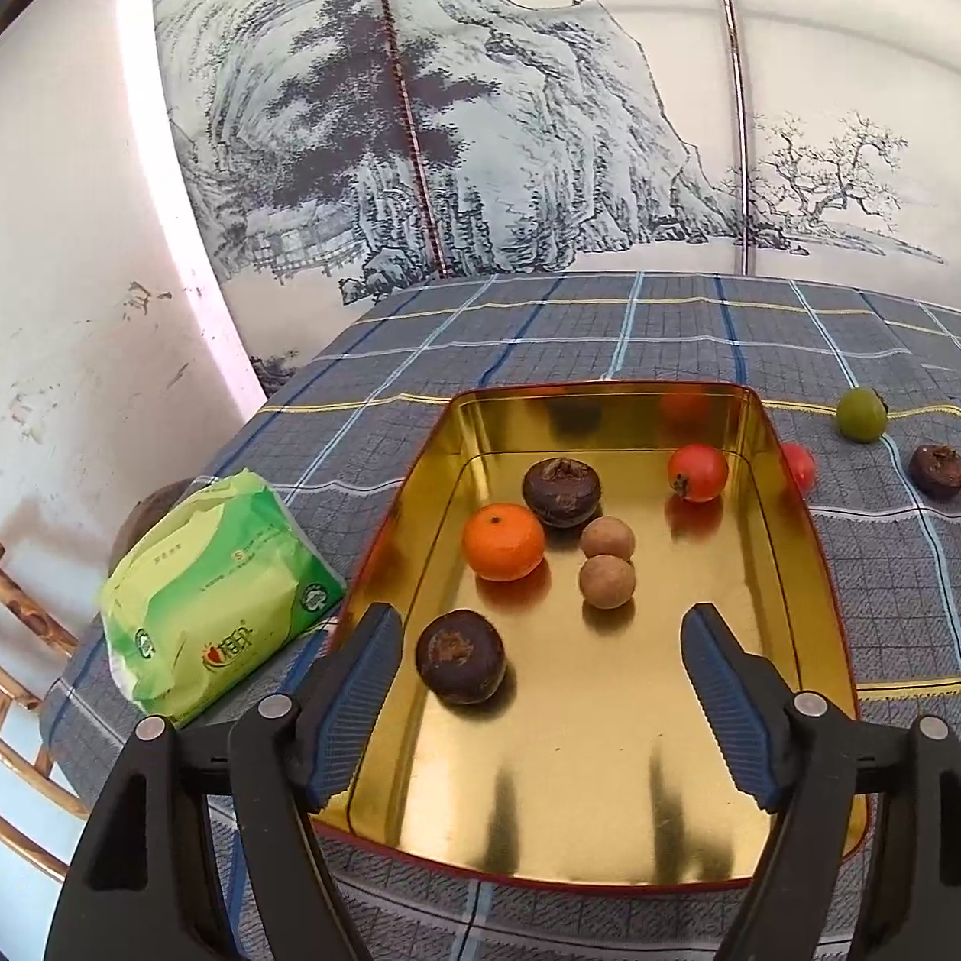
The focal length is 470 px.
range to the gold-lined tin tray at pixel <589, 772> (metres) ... 0.152
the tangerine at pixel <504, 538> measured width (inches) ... 1.5
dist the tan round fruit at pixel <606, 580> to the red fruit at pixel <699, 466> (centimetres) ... 8.2
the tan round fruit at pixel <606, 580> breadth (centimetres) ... 2.5
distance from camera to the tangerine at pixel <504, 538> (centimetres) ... 21.1
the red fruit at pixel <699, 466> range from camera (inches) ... 9.1
